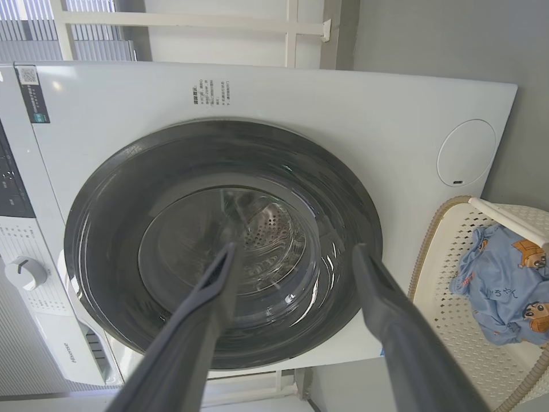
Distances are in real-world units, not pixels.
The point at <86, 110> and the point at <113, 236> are 16 cm apart.
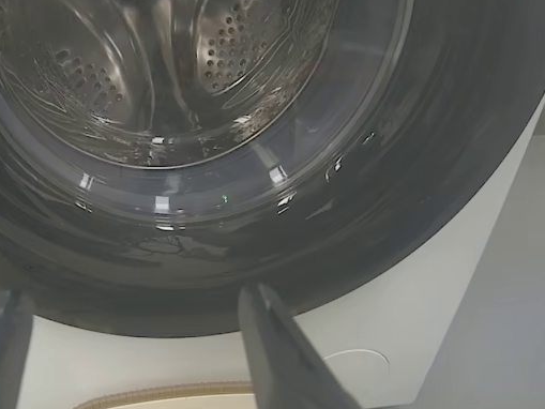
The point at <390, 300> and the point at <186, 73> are 29 cm apart.
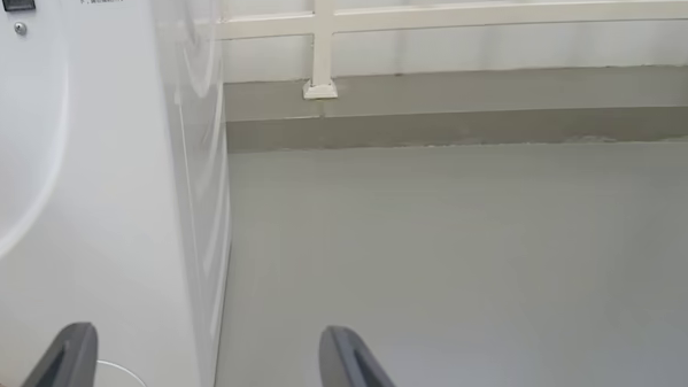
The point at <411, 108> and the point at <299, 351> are 66 cm apart.
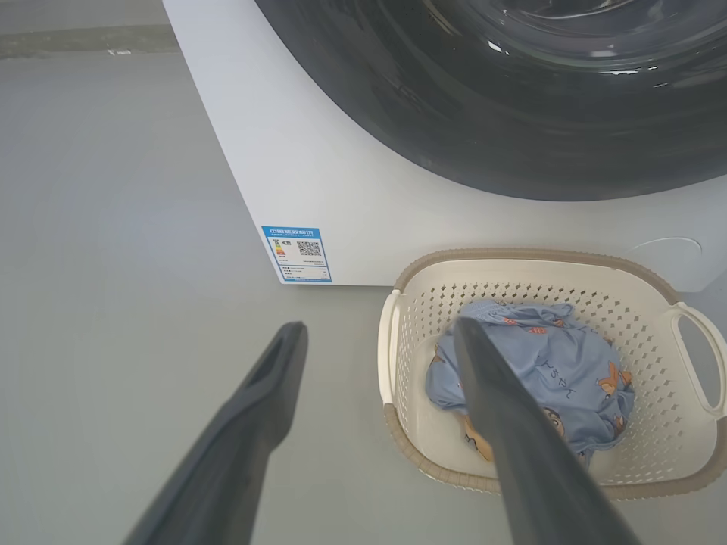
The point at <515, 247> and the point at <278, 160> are 27 cm apart.
